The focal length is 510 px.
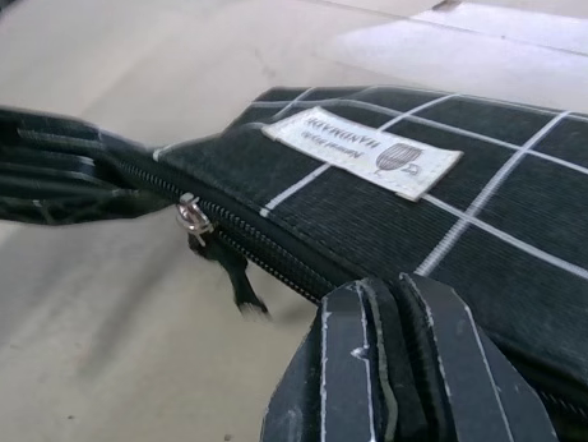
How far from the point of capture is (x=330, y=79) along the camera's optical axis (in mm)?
246

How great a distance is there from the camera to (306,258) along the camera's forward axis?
116mm

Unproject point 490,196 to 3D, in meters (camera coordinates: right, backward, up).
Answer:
(0.046, -0.116, 0.006)

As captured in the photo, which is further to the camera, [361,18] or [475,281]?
[361,18]

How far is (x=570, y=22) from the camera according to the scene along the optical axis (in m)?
0.212

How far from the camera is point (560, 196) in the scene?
0.114m

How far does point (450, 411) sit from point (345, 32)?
9.52 inches

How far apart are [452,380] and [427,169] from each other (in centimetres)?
7.3

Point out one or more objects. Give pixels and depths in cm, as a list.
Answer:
- small white label (362, 153): 13.6 cm

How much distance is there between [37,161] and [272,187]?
0.080 m

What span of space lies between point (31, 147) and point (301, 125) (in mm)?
84

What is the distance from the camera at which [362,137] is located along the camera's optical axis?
0.144m

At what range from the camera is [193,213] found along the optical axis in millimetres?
140

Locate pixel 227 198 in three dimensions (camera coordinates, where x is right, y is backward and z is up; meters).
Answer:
(-0.017, -0.133, 0.006)

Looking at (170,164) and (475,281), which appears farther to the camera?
(170,164)

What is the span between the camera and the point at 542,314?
8.9cm

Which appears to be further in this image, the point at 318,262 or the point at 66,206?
the point at 66,206

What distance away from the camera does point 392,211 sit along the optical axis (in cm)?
11.6
